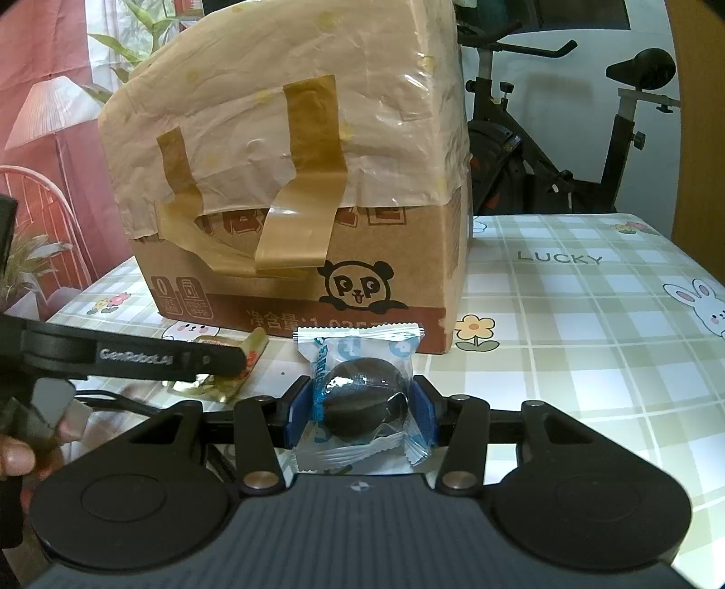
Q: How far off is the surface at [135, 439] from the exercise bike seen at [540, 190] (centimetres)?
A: 122.1
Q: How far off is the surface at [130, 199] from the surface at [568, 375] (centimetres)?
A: 34.7
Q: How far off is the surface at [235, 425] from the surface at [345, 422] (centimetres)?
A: 5.3
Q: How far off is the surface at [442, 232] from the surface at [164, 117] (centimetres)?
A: 19.3
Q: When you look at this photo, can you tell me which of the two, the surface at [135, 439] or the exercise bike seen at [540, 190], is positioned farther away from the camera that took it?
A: exercise bike seen at [540, 190]
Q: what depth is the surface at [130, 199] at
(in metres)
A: 0.230
